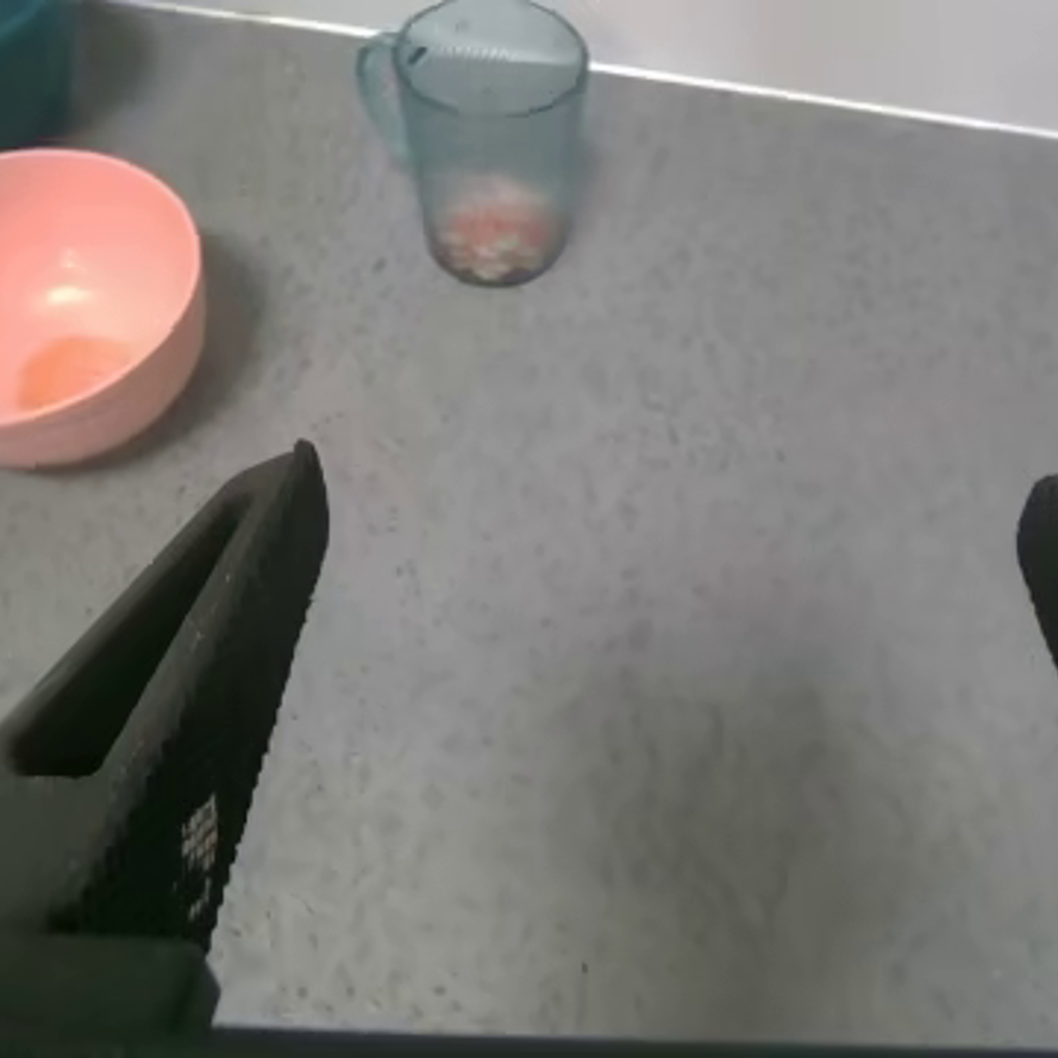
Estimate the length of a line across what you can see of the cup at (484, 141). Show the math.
True size ≈ 8.4 cm
Edge pixels: (412, 174), (583, 97)
Size in pixels = √((583 - 412)² + (174 - 97)²) = 188 px
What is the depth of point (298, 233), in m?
0.491
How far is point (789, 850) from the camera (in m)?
0.356
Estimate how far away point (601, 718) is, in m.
0.377
